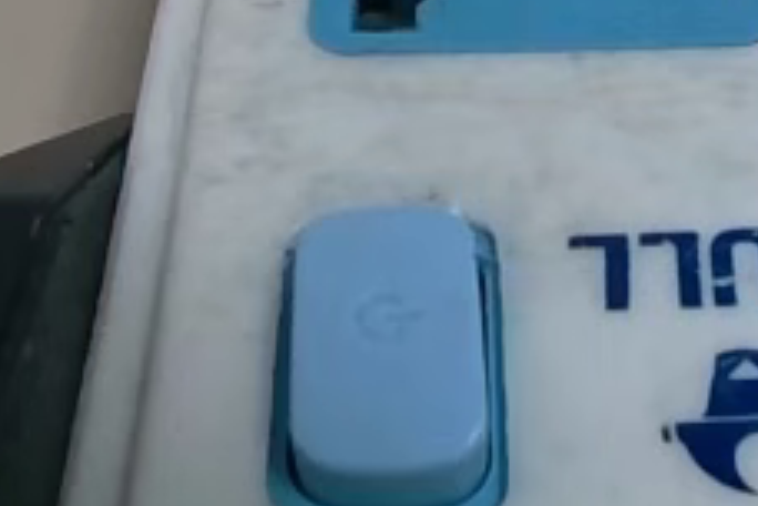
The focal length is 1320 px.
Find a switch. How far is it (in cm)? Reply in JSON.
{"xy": [383, 334], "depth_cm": 7.0}
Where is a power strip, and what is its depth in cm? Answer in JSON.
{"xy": [576, 441], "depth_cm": 7.0}
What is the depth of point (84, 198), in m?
0.081
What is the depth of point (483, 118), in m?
0.085
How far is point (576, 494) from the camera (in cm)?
6.8
